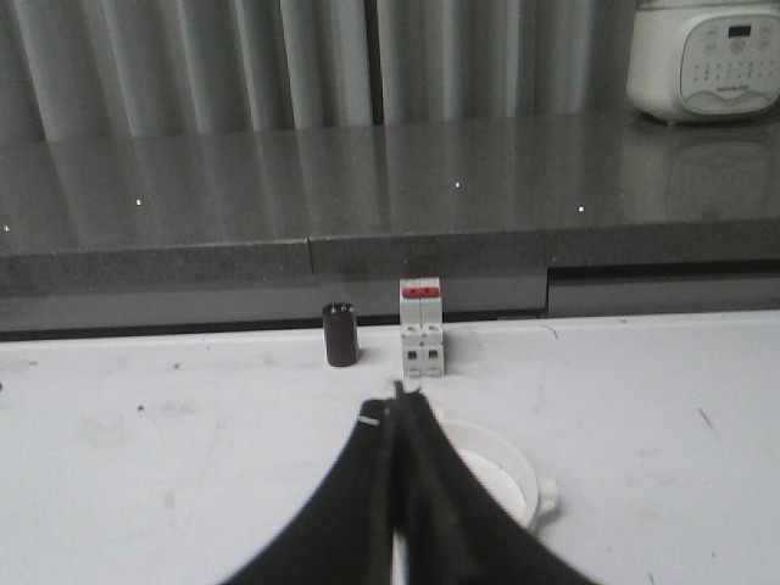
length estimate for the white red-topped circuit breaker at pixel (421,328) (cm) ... 8.4
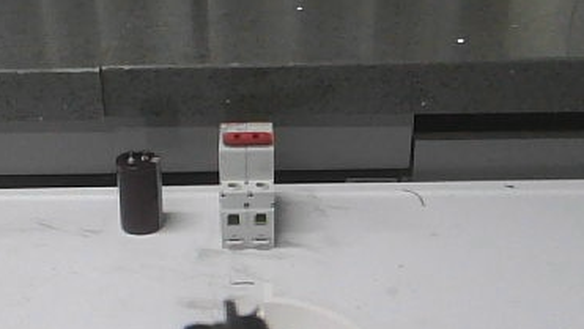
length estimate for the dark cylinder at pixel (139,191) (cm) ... 5.7
